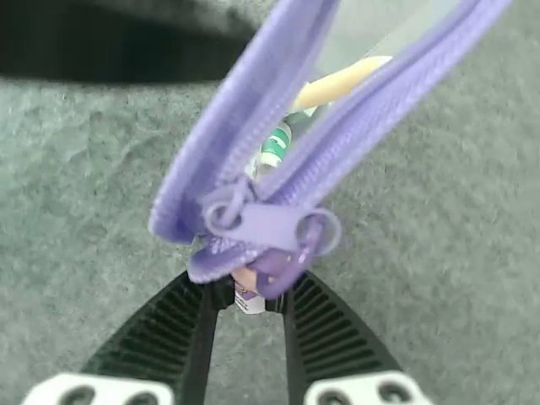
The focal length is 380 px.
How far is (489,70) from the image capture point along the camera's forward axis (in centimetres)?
35.0

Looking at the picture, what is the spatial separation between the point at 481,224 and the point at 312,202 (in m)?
0.272

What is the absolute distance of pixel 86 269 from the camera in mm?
242

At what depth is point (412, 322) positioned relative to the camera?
28.3cm

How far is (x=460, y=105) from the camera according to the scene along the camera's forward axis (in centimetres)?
33.4

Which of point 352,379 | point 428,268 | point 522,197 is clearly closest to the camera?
point 352,379

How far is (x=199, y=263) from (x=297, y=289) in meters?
0.029

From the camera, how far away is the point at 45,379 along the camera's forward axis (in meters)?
0.226

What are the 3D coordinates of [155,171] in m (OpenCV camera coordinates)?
(-0.085, -0.022, 0.263)

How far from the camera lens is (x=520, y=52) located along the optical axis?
1.194 ft

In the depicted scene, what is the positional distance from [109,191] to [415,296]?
0.761ft

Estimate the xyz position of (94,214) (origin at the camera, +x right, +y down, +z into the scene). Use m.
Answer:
(-0.121, 0.008, 0.249)

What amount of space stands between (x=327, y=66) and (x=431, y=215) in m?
0.147

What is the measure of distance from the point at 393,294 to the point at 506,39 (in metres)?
0.272

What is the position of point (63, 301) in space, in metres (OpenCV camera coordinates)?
(-0.133, 0.061, 0.236)

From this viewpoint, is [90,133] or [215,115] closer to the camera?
[215,115]

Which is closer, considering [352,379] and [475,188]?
[352,379]

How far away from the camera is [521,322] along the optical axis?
0.996 feet

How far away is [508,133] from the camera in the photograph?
13.39 inches

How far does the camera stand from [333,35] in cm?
31.9

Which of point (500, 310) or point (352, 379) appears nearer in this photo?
point (352, 379)

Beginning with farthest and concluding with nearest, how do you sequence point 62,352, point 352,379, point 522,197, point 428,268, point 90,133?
1. point 522,197
2. point 428,268
3. point 90,133
4. point 62,352
5. point 352,379

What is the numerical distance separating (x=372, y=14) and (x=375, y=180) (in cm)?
15.0
